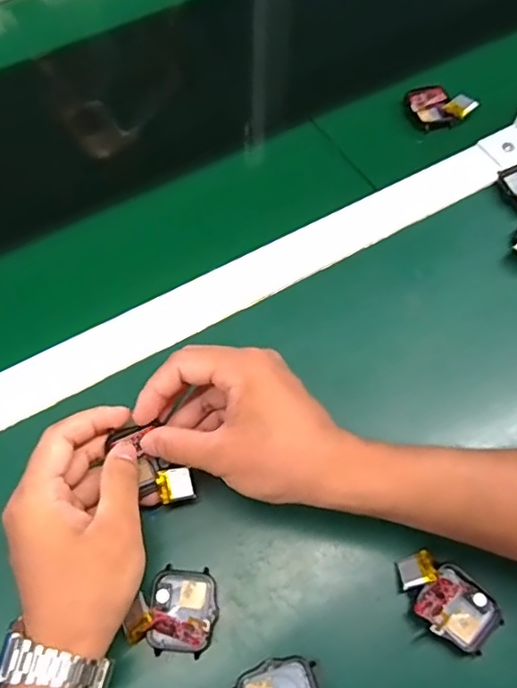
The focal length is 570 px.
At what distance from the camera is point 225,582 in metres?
0.338

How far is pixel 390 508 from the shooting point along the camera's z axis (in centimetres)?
29.6

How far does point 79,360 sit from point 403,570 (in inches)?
12.17

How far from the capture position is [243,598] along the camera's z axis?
334 mm

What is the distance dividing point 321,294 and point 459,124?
0.218 meters

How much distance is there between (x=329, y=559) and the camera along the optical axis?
13.67 inches

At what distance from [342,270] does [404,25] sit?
470mm

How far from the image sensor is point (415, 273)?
0.430 m

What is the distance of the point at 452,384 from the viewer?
0.404m

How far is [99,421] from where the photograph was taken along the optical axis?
12.67 inches

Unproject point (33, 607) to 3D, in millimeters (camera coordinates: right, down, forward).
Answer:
(-111, 131, 274)

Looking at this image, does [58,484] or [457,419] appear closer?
[58,484]

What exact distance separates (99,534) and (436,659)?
0.680 ft

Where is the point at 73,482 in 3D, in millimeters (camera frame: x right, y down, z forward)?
(-105, 79, 319)

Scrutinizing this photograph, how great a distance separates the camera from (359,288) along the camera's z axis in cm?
42.4

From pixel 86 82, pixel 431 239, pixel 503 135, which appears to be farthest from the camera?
pixel 86 82

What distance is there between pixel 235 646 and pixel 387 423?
0.592 ft

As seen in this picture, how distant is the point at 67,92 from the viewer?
85.3 centimetres

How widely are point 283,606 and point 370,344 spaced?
186 mm

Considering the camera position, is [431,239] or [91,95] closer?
[431,239]

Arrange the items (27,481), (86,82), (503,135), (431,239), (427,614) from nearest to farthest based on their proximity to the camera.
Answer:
1. (27,481)
2. (427,614)
3. (431,239)
4. (503,135)
5. (86,82)

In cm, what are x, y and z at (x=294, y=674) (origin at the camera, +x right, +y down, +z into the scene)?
(2.0, 18.7, 31.2)

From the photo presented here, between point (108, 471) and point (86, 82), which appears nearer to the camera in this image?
point (108, 471)
